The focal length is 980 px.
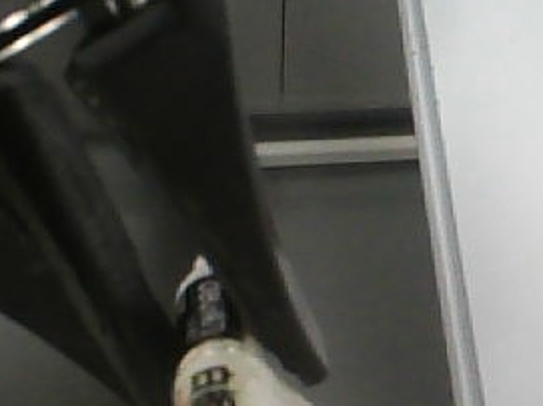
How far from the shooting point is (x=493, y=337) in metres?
0.451

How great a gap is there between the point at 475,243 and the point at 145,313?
33.0 cm

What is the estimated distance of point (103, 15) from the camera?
5.53 inches

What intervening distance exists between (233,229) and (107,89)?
3.4cm

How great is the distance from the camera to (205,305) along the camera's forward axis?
0.173m

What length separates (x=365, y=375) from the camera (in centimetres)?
116.5

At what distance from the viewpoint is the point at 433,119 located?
0.518 m

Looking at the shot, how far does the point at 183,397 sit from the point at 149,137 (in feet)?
0.128

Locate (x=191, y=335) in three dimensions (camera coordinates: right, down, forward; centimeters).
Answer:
(-1.4, 2.3, 17.0)

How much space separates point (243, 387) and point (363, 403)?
103.0 cm

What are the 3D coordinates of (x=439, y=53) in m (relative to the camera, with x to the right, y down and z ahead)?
(0.090, -0.080, 0.527)

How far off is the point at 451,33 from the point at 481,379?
0.604 feet

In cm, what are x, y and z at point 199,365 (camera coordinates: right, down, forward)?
(-1.1, 2.5, 15.5)

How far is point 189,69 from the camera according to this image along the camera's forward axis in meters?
0.143

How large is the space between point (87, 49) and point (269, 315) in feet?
0.191

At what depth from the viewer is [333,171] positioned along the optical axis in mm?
1305

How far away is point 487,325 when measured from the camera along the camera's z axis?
0.457 metres

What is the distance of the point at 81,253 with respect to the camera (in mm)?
158
